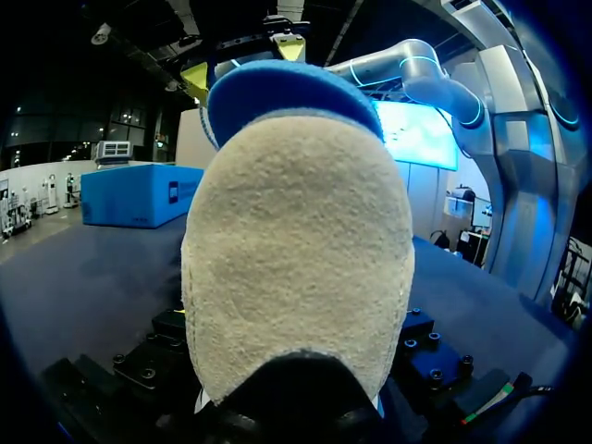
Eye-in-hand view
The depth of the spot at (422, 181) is 206.7cm.
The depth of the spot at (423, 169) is 201.1cm.
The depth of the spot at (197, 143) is 226.2cm.
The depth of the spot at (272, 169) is 4.5cm.
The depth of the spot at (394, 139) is 162.2cm.
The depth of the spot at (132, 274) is 17.0cm.
